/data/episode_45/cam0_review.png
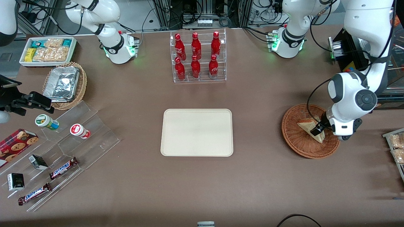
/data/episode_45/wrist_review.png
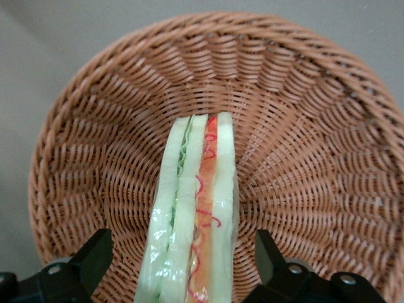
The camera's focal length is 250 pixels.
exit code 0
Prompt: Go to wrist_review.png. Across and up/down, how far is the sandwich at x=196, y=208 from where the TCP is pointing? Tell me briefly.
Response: Just 0.7 centimeters to the right and 2.3 centimeters up.

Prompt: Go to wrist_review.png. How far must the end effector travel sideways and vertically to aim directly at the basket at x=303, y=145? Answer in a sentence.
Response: Jog 9.6 centimeters to the right and 5.2 centimeters up.

